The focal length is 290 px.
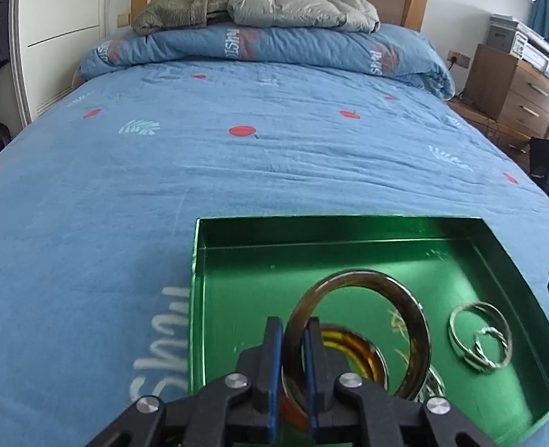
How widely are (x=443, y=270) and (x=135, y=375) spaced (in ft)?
0.909

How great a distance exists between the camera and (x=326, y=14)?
2.739ft

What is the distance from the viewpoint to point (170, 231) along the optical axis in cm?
25.3

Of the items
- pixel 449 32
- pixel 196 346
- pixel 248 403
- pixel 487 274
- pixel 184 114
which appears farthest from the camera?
pixel 449 32

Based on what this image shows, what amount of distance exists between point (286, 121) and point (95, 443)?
19.42 inches

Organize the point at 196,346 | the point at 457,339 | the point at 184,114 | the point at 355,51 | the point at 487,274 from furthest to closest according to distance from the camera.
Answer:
the point at 355,51, the point at 184,114, the point at 487,274, the point at 457,339, the point at 196,346

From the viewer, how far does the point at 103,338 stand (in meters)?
0.169

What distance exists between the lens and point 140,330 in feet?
0.582

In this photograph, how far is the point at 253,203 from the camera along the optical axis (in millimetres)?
290

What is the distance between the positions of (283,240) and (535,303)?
9.91 inches

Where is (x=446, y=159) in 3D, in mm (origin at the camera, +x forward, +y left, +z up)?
(462, -320, 128)

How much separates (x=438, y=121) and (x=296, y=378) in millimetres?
783

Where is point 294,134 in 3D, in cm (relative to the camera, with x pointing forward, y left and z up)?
(43.4, -3.0, 14.0)

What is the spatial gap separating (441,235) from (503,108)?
1503 mm

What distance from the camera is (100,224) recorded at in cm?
25.6

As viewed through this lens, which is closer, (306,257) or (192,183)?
(306,257)

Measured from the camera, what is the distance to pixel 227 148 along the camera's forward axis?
379 mm

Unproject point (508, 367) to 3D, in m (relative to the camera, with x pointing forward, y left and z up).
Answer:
(0.160, -0.199, -0.118)

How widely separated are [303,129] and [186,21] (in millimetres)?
789

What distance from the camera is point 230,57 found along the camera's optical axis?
0.906 m

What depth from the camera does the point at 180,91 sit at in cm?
59.6

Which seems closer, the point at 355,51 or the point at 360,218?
the point at 360,218
